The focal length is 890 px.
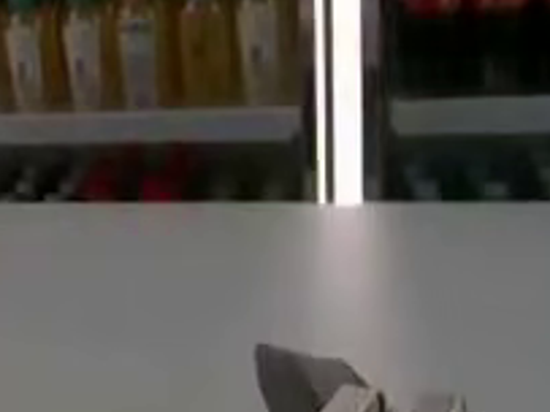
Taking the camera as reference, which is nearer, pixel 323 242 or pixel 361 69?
pixel 323 242

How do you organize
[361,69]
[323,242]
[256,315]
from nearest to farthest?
[256,315] < [323,242] < [361,69]

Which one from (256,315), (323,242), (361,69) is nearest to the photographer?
(256,315)

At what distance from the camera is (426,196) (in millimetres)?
1193

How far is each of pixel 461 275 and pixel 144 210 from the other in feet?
0.647

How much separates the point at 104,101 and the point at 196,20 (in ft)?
0.497

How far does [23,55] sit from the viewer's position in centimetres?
107.8

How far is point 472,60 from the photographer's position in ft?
3.451

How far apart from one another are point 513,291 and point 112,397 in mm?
199

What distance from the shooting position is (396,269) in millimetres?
477

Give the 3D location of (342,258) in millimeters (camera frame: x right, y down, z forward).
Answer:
(33, 28, 493)

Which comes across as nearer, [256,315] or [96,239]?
[256,315]

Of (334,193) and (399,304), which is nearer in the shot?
(399,304)

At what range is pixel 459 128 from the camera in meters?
1.035

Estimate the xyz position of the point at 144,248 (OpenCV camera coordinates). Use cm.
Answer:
(-7.5, 2.4, 50.9)

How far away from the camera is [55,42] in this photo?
1083mm

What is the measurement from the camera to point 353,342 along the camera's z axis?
40.9 centimetres

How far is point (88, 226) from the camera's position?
0.543m

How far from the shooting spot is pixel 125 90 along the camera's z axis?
1.085 m

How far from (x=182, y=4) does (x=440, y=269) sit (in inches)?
27.05

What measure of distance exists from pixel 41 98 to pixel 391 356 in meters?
0.800

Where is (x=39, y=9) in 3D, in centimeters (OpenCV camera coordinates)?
(-29.3, -24.7, 107.5)

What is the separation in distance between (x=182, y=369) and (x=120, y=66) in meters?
0.756
